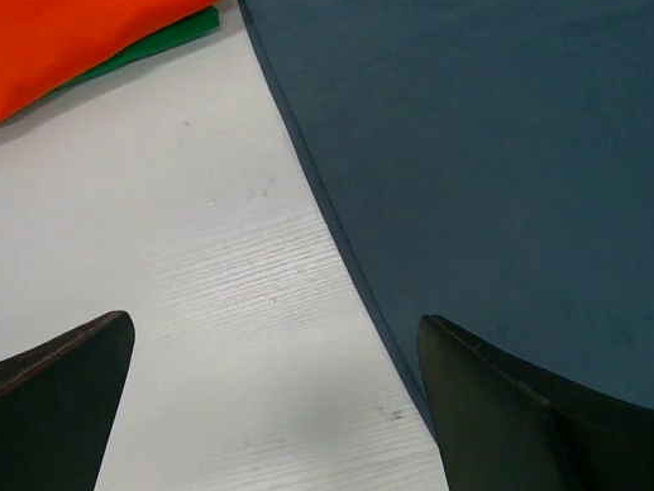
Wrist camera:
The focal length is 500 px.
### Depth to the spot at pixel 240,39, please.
Roughly 15.4 in from the viewpoint.

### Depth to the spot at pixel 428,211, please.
Roughly 14.6 in from the viewpoint.

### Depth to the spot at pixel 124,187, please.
Roughly 14.7 in from the viewpoint.

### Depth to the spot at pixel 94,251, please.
Roughly 14.4 in from the viewpoint.

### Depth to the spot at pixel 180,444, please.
Roughly 13.5 in from the viewpoint.

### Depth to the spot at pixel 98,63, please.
Roughly 13.8 in from the viewpoint.

